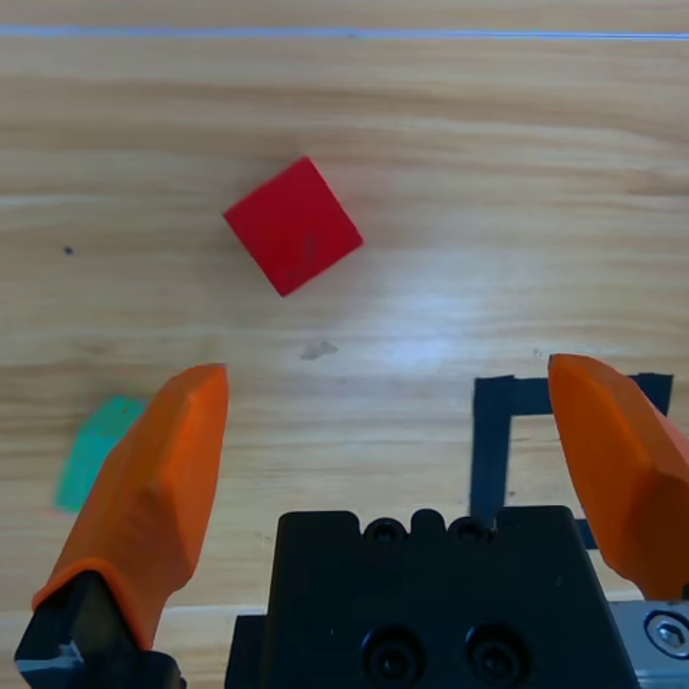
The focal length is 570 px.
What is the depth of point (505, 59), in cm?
24.0
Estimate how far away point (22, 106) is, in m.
0.236
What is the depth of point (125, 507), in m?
0.091
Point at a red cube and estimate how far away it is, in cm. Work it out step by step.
Pixel: (293, 226)
Edge pixels: (264, 183), (323, 270)
Size in pixels = sqrt((323 - 264)^2 + (270 - 183)^2) = 105 px
Physical size: about 4.0 cm
Distance = focal length * physical size / size in pixels = 570 * 4.0 / 105 = 21.7 cm
